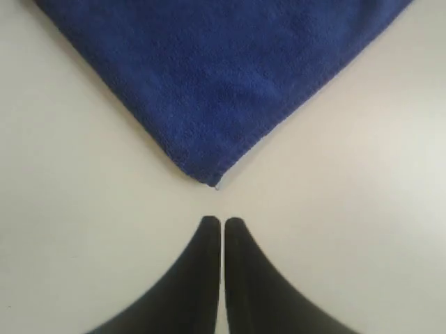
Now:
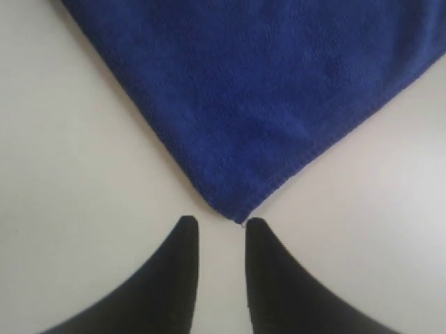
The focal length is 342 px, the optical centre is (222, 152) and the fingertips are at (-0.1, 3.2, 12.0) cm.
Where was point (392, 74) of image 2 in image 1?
[359, 27]
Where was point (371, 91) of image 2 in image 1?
[338, 46]
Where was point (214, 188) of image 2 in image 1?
[185, 152]
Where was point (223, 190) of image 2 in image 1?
[195, 154]
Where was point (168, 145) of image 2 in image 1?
[135, 113]
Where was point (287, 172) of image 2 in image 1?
[258, 133]
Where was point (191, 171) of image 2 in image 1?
[162, 138]
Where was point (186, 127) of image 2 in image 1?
[152, 94]
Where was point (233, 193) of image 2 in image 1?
[204, 157]
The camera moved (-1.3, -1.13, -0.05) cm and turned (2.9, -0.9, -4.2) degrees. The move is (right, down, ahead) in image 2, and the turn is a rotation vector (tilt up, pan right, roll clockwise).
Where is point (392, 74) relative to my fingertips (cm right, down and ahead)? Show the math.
In image 1: (359, 27)
Lens distortion: small
With the camera's turn undone = (359, 27) rotated by (-2.9, 0.9, 4.2) degrees = (371, 56)
Parallax in x = 371 - 392 = -21 px
Pixels from centre = 371 - 222 = 149 px
Depth = (focal length · move right - pixels from centre · move ahead) / parallax = (342 · (-1.3) - 149 · (-0.05)) / (-21) = (-444.6 - (-7.45)) / (-21) = -437.15 / (-21) = 20.8 cm
Right of the camera = (x - centre x) · depth / focal length = (392 - 222) · 20.8 / 342 = 10.3 cm
Down from the camera = (y - centre y) · depth / focal length = (74 - 152) · 20.8 / 342 = -4.7 cm
Offset = (right, down, depth) - fingertips = (10.3, -4.7, 20.8) - (-0.1, 3.2, 12.0) = (10.4, -7.9, 8.8) cm
Between the fingers? no
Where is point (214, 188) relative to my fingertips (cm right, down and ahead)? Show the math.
In image 1: (185, 152)
Lens distortion: small
With the camera's turn undone = (185, 152) rotated by (-2.9, 0.9, 4.2) degrees = (190, 167)
Parallax in x = 190 - 214 = -24 px
Pixels from centre = 190 - 222 = -32 px
Depth = (focal length · move right - pixels from centre · move ahead) / parallax = (342 · (-1.3) - (-32) · (-0.05)) / (-24) = (-444.6 - 1.6) / (-24) = -446.2 / (-24) = 18.6 cm
Right of the camera = (x - centre x) · depth / focal length = (214 - 222) · 18.6 / 342 = -0.4 cm
Down from the camera = (y - centre y) · depth / focal length = (188 - 152) · 18.6 / 342 = 2.0 cm
Offset = (right, down, depth) - fingertips = (-0.4, 2.0, 18.6) - (-0.1, 3.2, 12.0) = (-0.3, -1.2, 6.6) cm
Between the fingers? no
